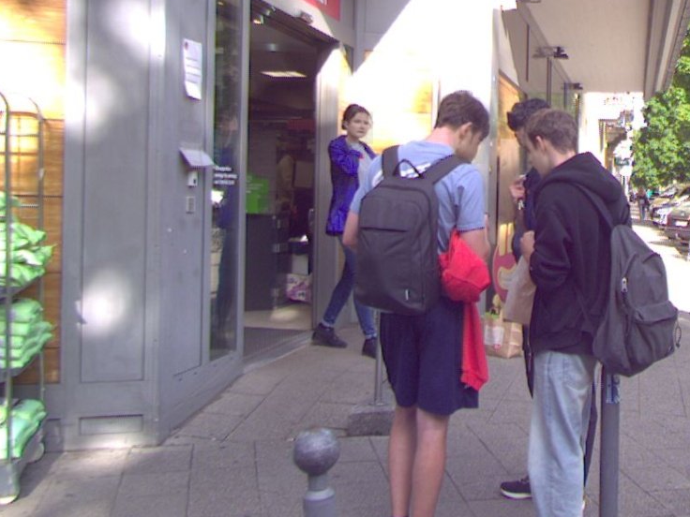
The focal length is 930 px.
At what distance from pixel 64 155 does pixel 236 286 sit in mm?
1411

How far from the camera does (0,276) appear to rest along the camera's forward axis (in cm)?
421

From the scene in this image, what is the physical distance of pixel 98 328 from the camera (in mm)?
5023

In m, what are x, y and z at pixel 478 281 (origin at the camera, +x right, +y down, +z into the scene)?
(0.48, 0.08, 3.30)

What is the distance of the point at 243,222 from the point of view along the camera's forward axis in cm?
595

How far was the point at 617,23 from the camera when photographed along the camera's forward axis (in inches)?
469

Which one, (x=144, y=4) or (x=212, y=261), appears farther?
(x=212, y=261)

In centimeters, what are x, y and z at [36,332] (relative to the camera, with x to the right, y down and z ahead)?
(-135, 31, 458)

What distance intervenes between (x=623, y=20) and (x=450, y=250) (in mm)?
9413

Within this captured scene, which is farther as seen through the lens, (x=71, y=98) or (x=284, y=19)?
(x=284, y=19)

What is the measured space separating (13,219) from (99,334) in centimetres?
77

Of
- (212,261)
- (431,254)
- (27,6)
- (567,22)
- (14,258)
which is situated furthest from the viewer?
(567,22)

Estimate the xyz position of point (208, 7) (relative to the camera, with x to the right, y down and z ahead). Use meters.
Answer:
(-0.74, -1.36, 5.36)

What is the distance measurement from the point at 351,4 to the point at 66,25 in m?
3.43

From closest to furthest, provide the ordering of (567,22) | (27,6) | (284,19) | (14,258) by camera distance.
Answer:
(14,258), (27,6), (284,19), (567,22)

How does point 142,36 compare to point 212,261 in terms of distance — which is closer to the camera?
point 142,36

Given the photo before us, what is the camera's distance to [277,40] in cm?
865

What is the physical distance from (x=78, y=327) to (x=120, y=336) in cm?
20

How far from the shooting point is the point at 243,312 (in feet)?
19.6

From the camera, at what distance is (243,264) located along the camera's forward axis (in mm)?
5962

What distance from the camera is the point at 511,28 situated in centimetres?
967

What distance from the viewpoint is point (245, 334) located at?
20.2 ft

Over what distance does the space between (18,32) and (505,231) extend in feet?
9.30
